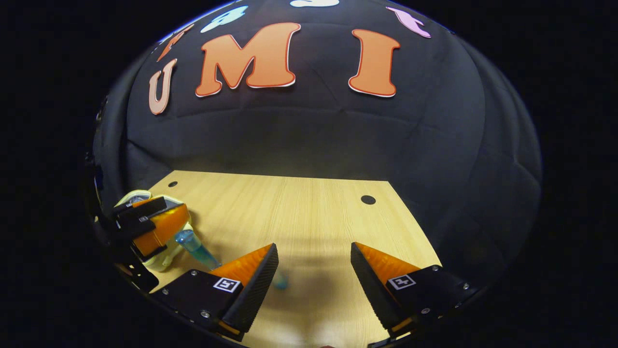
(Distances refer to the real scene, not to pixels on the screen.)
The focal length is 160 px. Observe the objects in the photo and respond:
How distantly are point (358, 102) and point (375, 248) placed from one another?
0.47m

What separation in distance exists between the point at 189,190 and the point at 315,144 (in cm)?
54.2

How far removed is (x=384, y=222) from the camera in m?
0.39

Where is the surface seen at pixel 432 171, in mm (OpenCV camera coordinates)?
(533, -34, 514)

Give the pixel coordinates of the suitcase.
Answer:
(133,197)

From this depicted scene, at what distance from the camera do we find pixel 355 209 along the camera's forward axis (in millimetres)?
446

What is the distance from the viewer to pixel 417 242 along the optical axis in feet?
1.02

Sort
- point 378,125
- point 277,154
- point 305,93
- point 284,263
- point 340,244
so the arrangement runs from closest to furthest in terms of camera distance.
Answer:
point 284,263
point 340,244
point 305,93
point 378,125
point 277,154

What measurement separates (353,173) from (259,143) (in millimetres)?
372

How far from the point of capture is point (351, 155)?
53.7cm

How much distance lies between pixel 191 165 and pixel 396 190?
0.97m

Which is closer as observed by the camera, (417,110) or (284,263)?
(284,263)

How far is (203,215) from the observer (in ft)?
1.26

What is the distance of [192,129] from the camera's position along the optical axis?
459 millimetres

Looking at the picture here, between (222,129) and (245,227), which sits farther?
(222,129)

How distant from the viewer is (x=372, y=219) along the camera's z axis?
1.333 feet

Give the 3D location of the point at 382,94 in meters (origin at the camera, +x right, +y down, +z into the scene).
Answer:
(0.229, -0.299, 0.383)

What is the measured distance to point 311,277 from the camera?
0.25 meters
